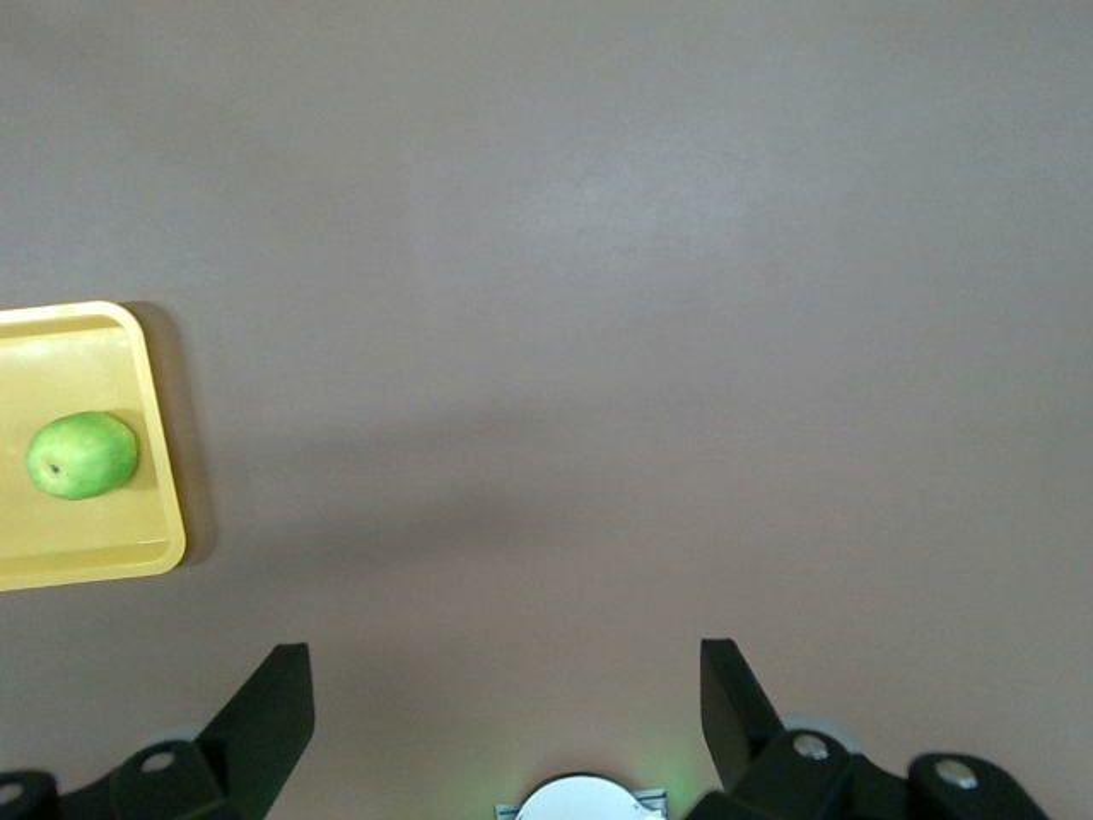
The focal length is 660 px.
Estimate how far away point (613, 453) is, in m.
0.647
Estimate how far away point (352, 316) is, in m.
0.623
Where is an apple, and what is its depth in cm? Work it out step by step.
Position in the image: (81, 456)
Opposite edges: (68, 415), (95, 494)
Size in the image = √((95 - 68)² + (494 - 415)²) = 83 px
Actual size ≈ 7.5 cm
Depth = focal length × actual size / size in the image = 660 × 7.5 / 83 = 59.6 cm
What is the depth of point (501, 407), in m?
0.638
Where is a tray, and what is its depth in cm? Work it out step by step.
Position in the image: (70, 357)
Opposite edges: (92, 303), (92, 579)
Size in the image = 579 - 303 = 276 px
Actual size ≈ 27.0 cm
Depth = focal length × actual size / size in the image = 660 × 27.0 / 276 = 64.6 cm
